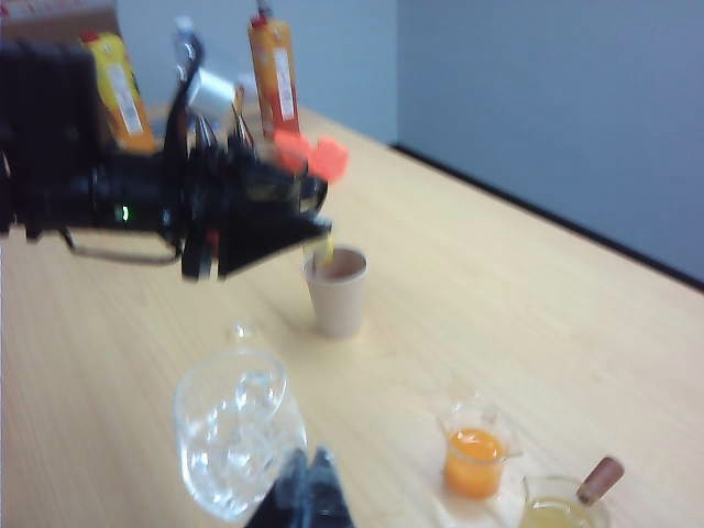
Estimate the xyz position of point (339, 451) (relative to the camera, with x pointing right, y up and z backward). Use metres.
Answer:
(-0.018, -0.181, -0.479)

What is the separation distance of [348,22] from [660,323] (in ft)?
7.084

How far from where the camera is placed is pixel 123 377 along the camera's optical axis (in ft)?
1.859

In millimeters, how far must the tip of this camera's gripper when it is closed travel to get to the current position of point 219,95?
248

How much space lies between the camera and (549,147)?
6.755ft

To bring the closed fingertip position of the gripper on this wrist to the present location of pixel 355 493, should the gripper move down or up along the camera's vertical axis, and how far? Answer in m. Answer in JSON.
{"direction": "down", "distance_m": 0.168}

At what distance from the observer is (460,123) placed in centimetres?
243.8

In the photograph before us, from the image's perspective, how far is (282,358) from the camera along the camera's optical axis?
1.904 feet

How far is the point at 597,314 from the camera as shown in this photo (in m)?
0.619

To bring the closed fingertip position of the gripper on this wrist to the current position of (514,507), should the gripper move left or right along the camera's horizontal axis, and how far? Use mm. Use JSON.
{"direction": "right", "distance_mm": 142}

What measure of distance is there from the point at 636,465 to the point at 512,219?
0.434 meters

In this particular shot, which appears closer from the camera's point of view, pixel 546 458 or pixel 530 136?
pixel 546 458

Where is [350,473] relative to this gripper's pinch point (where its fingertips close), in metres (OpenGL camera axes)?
(0.002, -0.157, -0.365)

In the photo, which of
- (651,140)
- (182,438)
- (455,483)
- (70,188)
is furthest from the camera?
(651,140)

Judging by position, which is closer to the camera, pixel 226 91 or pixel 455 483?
pixel 226 91

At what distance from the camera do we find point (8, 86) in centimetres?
28.0

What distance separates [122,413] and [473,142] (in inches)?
85.77

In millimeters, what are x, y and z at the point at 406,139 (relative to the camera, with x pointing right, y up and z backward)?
(274, 702, -2848)

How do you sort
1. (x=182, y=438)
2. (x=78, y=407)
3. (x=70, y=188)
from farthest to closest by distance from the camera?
(x=78, y=407) → (x=70, y=188) → (x=182, y=438)

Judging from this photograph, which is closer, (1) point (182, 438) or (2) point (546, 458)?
(1) point (182, 438)

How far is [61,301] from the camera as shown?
26.95 inches

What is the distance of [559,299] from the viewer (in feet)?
2.111

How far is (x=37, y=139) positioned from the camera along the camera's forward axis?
0.977 feet

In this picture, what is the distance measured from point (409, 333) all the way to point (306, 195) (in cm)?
28.3

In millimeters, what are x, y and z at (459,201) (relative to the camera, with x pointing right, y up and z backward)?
(174, 104, -861)

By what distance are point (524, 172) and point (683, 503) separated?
195.9 cm

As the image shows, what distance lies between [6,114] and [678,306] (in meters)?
0.701
